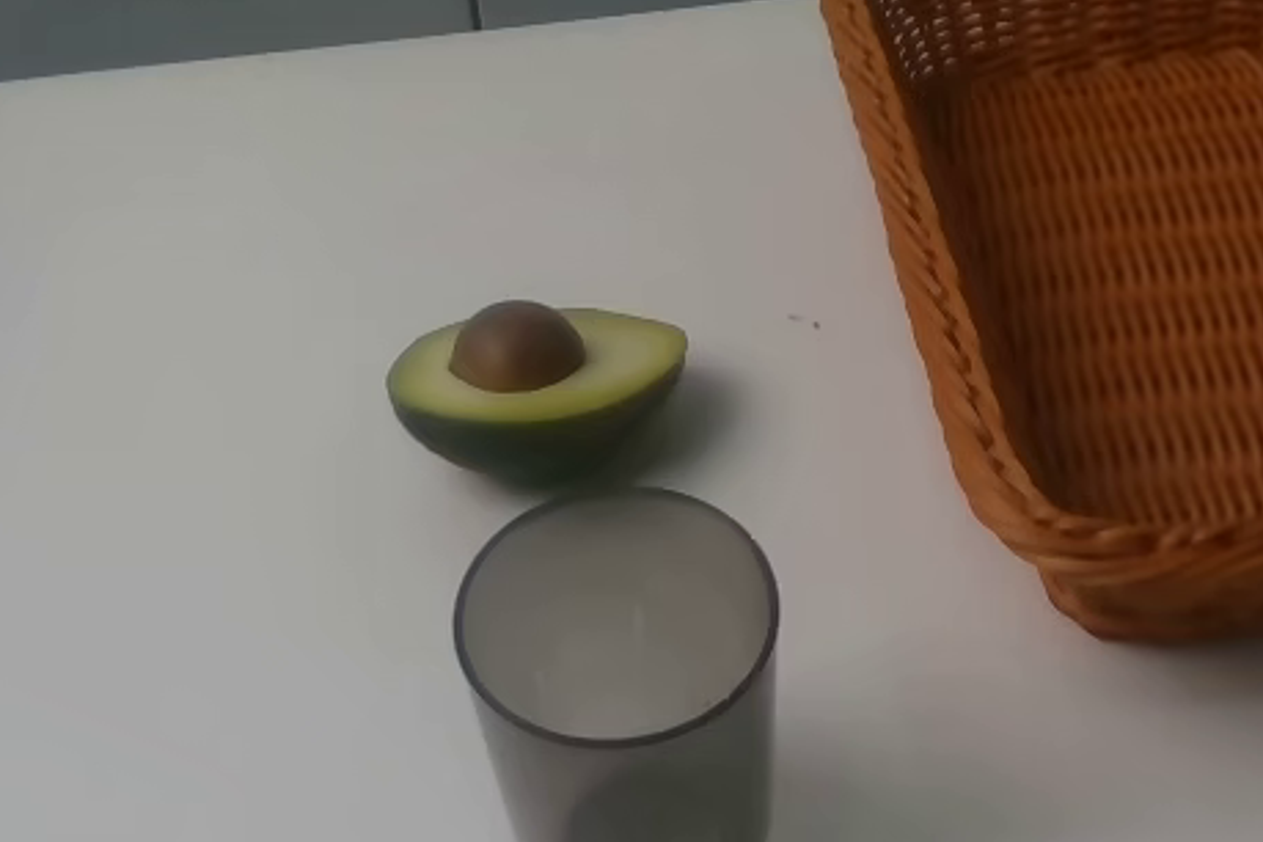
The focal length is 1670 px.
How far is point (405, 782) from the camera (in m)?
0.38
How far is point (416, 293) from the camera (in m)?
0.49
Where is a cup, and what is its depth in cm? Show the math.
Position in the image: (617, 692)
Edge pixels: (477, 709), (774, 709)
Span in pixels = 774 - 477 = 297 px
Actual span ≈ 5.4 cm
Distance = focal length × actual span / span in pixels = 1670 × 5.4 / 297 = 30.4 cm
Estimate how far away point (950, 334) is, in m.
0.38
